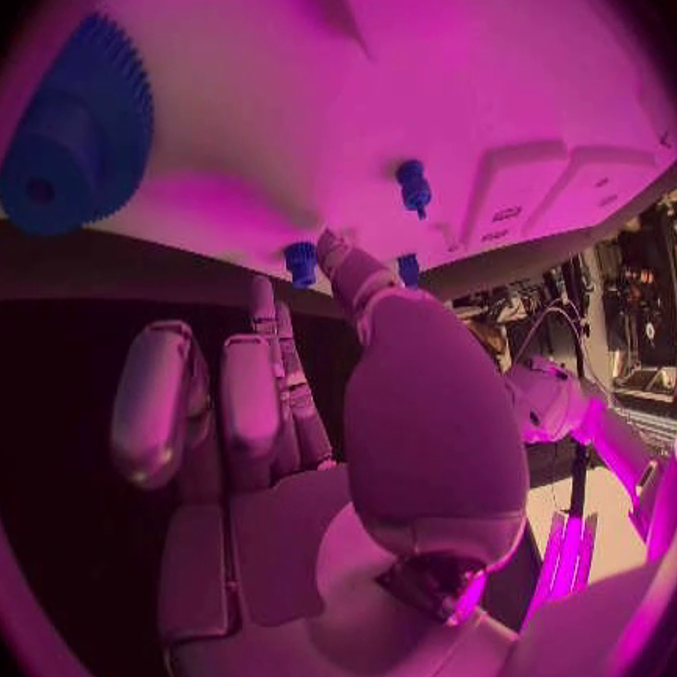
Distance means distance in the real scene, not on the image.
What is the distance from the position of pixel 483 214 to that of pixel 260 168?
13.8cm

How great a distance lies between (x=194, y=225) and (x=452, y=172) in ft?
0.441

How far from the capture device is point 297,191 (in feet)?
0.290

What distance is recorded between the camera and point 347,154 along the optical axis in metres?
0.073

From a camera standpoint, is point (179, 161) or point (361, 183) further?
point (361, 183)

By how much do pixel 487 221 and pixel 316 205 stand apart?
124 millimetres

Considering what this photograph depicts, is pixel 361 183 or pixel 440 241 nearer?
pixel 361 183

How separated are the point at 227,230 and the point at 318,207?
0.050 metres

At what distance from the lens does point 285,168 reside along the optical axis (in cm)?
7.3

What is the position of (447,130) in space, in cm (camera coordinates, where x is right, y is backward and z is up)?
(4.5, -6.4, 6.9)

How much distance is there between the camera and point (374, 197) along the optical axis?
10.3 centimetres

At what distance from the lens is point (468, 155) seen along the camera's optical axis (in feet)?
0.250

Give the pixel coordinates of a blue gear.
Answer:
(78, 144)

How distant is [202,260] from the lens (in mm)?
117

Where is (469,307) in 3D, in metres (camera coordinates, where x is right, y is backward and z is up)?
(0.956, -1.352, 0.187)

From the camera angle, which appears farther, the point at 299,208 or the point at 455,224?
the point at 455,224

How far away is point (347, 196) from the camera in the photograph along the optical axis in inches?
3.90

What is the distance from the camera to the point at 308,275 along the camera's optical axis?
0.133 meters
